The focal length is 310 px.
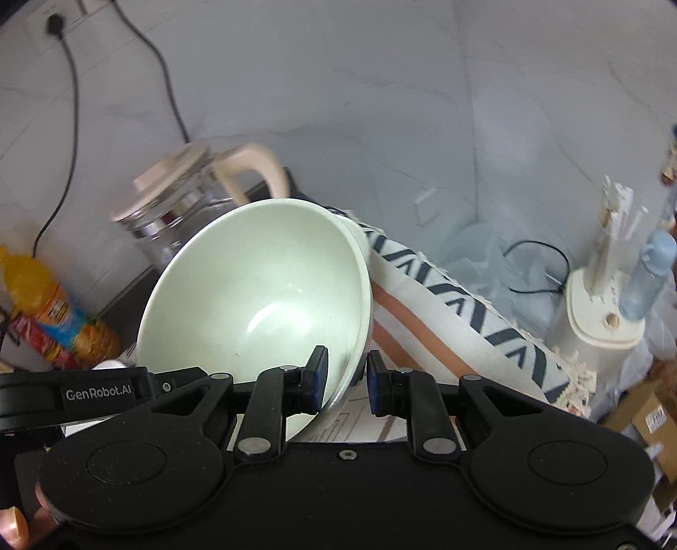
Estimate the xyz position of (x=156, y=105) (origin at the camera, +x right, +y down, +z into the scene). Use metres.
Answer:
(-0.284, -0.260, 0.353)

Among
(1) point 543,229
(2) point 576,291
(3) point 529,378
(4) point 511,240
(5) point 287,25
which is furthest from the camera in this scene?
(4) point 511,240

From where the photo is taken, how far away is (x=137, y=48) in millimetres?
282

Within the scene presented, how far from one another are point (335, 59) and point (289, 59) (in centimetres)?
9.2

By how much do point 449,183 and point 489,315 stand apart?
2.145 feet

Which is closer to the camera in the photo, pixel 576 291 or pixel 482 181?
pixel 576 291

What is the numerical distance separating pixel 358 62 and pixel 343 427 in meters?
0.599

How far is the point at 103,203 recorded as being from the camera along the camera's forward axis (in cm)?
37.5

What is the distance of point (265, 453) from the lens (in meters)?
0.053

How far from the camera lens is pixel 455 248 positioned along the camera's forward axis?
0.932m

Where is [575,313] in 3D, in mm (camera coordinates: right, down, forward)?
(449, 66, 501)

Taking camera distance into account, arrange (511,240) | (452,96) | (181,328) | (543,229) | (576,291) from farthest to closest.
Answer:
(511,240)
(543,229)
(452,96)
(576,291)
(181,328)

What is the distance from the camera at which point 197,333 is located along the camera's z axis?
0.605 ft

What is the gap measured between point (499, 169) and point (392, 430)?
819 mm

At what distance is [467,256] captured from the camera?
35.27 inches

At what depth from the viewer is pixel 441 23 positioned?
53.3 cm

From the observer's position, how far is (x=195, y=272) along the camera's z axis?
0.596 ft

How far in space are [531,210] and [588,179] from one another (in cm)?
23.8

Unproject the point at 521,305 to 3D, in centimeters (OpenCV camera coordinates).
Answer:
(49.7, 7.4, 80.1)

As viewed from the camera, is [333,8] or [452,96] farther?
[452,96]

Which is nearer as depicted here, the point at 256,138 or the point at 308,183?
the point at 256,138

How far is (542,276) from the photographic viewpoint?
0.821 m

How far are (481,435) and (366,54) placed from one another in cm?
64.4
